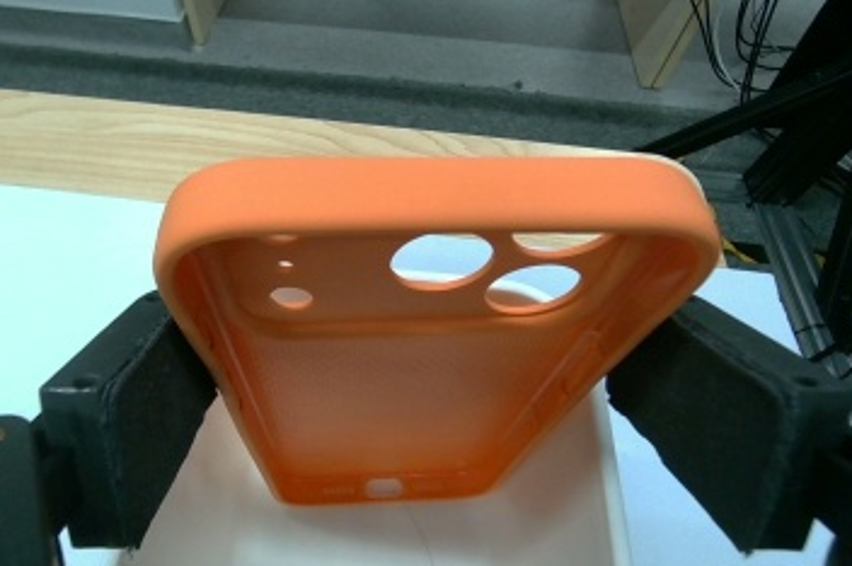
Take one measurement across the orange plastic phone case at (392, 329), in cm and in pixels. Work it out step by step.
True size ≈ 6.6 cm
Edges: (185, 332), (652, 327)
Size in the image = sqrt((652 - 185)^2 + (332 - 327)^2) = 467 px
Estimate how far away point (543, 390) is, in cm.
10.7
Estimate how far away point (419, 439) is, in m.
0.14
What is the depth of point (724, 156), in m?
1.21
